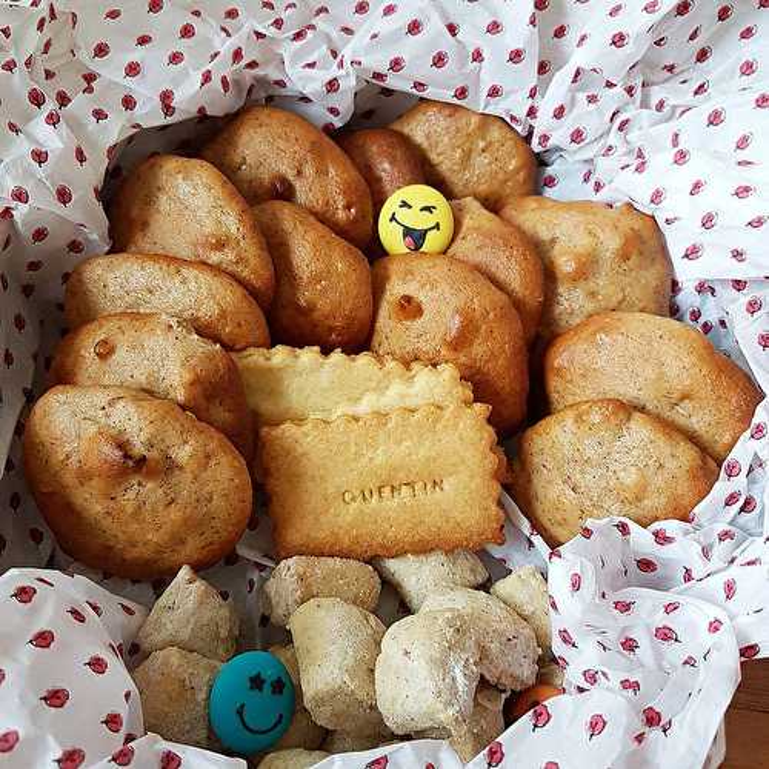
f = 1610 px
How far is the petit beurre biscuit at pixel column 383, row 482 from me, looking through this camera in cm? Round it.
47
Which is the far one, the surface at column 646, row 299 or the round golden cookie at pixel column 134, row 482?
surface at column 646, row 299
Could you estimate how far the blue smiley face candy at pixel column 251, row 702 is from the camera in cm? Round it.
42
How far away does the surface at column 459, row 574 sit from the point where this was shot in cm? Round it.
46
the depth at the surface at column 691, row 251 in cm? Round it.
51
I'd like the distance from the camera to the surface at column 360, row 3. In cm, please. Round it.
52
